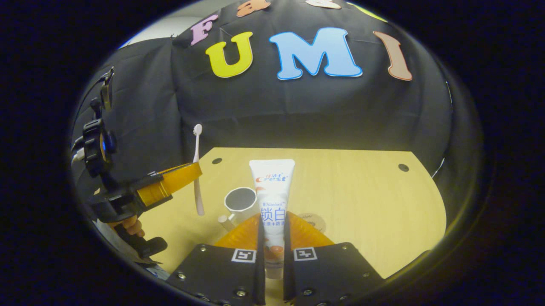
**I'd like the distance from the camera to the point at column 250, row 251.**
6.5cm

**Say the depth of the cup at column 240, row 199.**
28.4cm

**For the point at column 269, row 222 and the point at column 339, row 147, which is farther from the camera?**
the point at column 339, row 147

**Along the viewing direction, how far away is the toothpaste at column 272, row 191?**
12.0cm

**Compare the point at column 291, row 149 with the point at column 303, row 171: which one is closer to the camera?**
the point at column 303, row 171

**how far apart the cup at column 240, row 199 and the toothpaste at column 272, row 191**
19.3cm

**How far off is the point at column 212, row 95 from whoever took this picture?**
65.6cm

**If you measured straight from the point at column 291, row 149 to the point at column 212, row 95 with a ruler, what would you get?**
56.5cm

